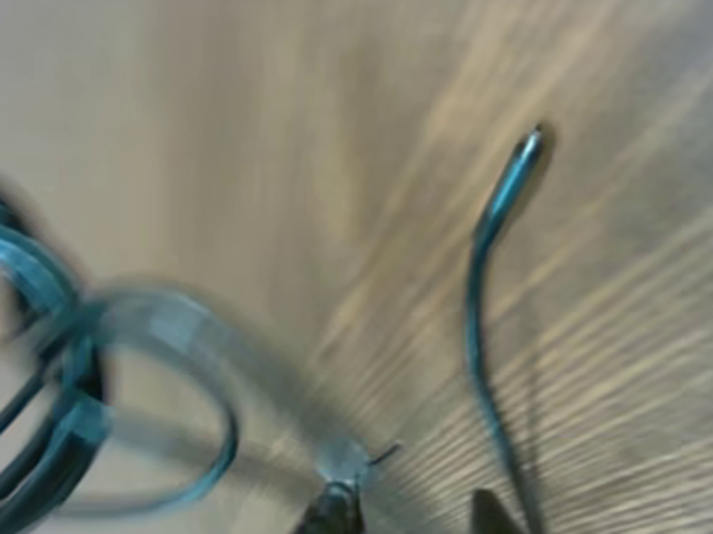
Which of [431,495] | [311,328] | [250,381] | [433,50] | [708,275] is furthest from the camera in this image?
[250,381]

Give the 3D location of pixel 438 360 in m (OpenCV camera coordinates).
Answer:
(0.033, 0.036, 0.246)

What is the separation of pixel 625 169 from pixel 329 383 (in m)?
0.247

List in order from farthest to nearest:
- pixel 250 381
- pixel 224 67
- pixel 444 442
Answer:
1. pixel 250 381
2. pixel 224 67
3. pixel 444 442

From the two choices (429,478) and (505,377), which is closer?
(505,377)

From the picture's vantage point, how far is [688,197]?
0.133 meters

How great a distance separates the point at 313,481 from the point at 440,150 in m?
0.293

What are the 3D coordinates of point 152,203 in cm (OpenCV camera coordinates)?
(-23.6, -7.4, 77.7)

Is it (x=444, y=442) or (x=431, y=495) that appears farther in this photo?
(x=431, y=495)

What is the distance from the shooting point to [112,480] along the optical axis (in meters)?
0.950

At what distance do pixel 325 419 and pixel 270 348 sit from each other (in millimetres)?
91

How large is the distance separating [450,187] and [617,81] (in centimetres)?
7.8

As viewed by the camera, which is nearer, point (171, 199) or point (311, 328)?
point (311, 328)

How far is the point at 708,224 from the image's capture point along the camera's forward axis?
0.428ft

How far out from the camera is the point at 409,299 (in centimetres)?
25.8

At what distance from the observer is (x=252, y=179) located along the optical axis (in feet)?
1.345

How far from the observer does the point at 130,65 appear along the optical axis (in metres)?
0.633

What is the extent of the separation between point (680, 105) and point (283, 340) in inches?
12.81

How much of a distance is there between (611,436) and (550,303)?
41 mm

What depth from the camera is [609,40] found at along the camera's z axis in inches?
5.68

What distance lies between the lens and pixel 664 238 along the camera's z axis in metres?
0.141

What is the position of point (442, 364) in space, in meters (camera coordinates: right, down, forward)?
(0.034, 0.038, 0.244)

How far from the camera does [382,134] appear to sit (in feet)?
0.819
